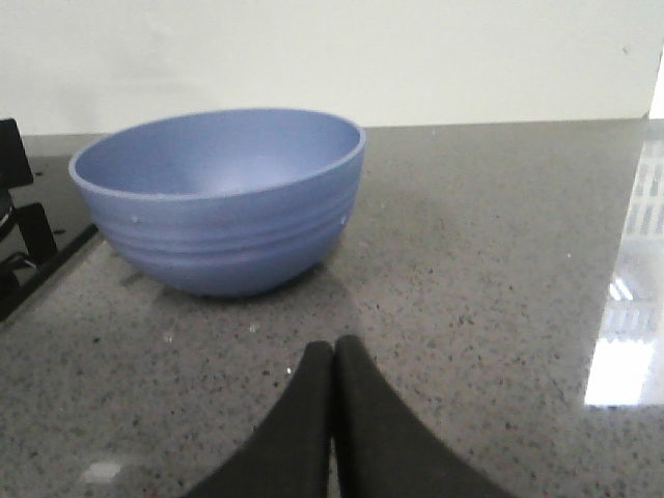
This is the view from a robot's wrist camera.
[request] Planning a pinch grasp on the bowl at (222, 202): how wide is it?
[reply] Around 12.0 centimetres, I'd say.
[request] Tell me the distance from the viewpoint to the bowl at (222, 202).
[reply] I'd say 20.1 centimetres.
